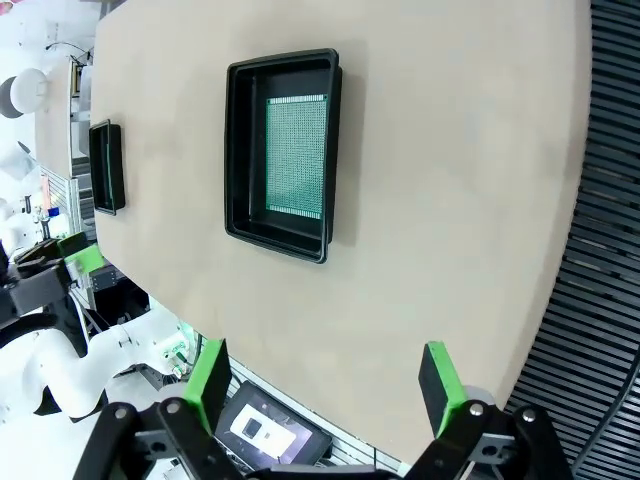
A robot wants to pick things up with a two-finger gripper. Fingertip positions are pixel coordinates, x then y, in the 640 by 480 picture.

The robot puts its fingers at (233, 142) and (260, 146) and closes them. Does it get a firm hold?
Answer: Yes

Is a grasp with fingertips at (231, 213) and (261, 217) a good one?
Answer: No

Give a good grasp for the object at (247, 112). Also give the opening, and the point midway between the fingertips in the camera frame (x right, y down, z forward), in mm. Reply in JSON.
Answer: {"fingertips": [[313, 164], [364, 177]], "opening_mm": 55, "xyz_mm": [17, -71, 314]}

